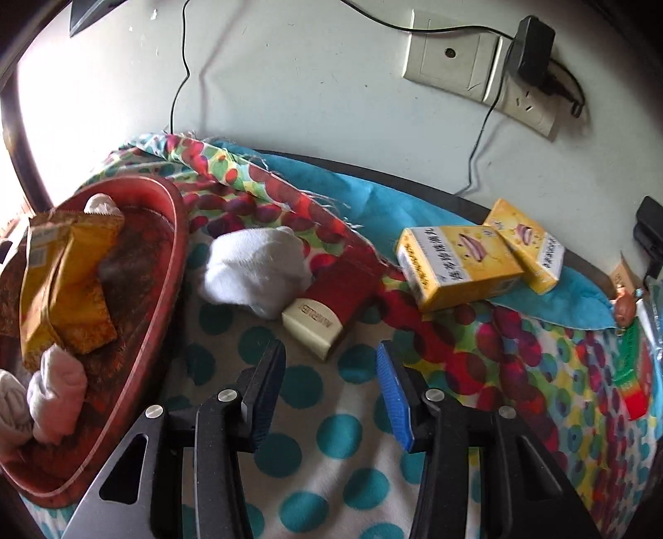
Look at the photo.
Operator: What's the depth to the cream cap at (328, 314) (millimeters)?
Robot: Approximately 125 mm.
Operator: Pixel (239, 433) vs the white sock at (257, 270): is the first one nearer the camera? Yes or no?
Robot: Yes
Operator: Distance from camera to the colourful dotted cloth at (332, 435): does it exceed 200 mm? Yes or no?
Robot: No
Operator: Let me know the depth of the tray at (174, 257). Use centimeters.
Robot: I'd estimate 12.7 cm.
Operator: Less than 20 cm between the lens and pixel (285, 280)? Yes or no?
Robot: Yes
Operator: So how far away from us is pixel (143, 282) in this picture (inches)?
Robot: The depth is 6.3 in.
